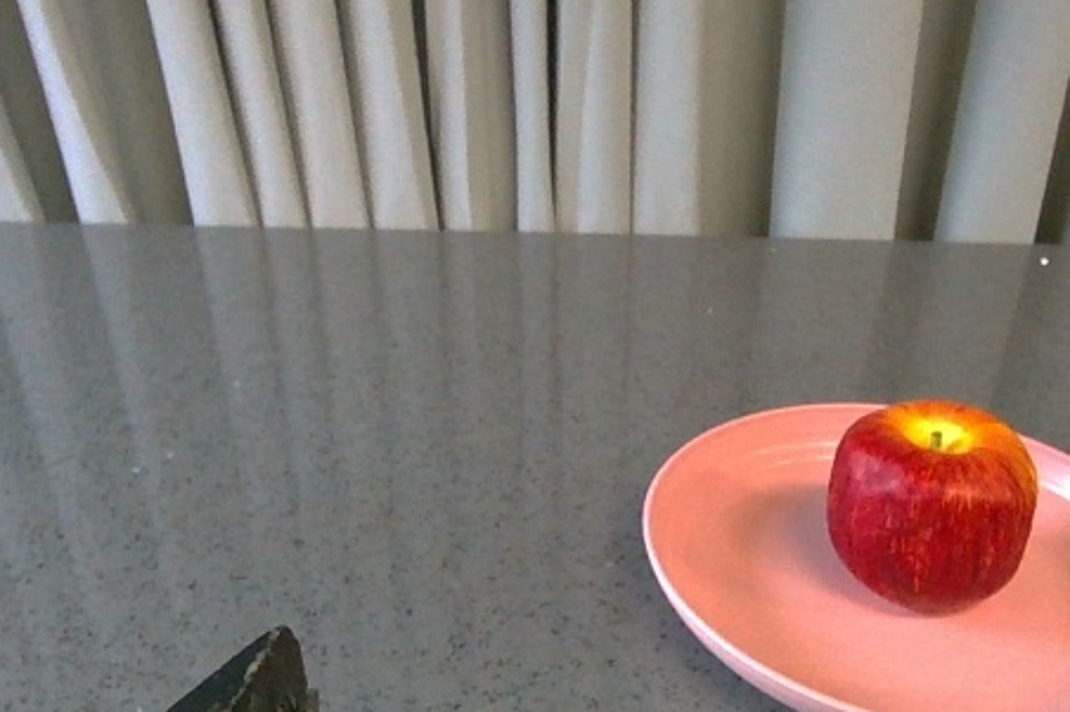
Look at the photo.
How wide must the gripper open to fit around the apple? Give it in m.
Approximately 0.066 meters.
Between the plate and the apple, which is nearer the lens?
Should be the apple.
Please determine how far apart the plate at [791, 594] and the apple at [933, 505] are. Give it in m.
I'd say 0.069 meters.
